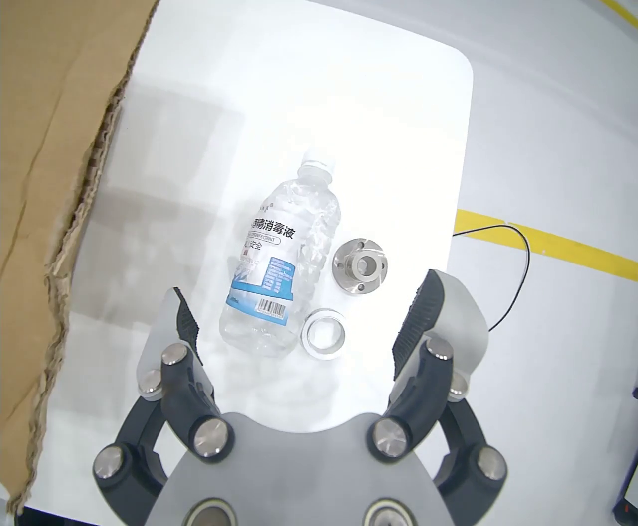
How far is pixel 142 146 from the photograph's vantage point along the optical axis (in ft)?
0.743

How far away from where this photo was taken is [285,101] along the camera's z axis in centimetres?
24.4

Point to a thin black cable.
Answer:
[528, 256]

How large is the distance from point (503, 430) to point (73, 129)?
1.363 metres

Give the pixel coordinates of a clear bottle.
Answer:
(279, 264)

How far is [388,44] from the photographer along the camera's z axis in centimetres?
25.9

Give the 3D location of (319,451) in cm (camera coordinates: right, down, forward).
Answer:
(0.1, 4.4, 5.5)

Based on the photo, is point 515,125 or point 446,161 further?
point 515,125

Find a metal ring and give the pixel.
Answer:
(323, 340)

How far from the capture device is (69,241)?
0.276 feet

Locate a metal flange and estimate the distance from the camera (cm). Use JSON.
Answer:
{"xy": [360, 266], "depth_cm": 24.8}

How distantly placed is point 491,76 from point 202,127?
1.317 m

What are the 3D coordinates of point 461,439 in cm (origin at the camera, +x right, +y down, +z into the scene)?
(4.4, 5.3, 6.9)

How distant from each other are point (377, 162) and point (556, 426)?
56.28 inches

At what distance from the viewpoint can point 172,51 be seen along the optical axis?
0.229m

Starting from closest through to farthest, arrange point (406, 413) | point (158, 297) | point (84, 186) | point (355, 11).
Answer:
point (406, 413) < point (84, 186) < point (158, 297) < point (355, 11)

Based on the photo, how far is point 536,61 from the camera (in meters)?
1.001

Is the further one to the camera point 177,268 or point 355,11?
point 355,11

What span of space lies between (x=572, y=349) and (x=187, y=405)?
151.9 centimetres

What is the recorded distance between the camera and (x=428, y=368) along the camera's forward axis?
0.072 m

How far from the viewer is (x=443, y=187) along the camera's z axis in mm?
262
